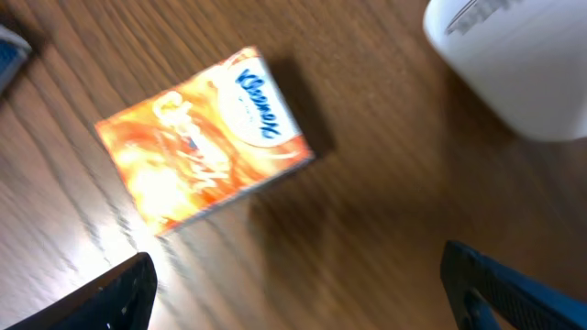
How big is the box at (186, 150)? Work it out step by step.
Real span ≈ 6.8 cm
Endpoints: (124, 182), (284, 101)
Span in pixels = √((284 − 124)² + (182 − 101)²) = 179 px
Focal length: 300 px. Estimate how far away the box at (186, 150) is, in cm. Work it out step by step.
Distance = focal length × real span ÷ span in pixels = 300 × 6.8 ÷ 179 = 11.4 cm
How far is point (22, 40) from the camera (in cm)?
14.1
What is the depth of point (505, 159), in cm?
14.5
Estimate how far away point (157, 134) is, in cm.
11.4
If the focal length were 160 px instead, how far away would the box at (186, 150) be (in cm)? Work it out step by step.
Distance = focal length × real span ÷ span in pixels = 160 × 6.8 ÷ 179 = 6.1 cm
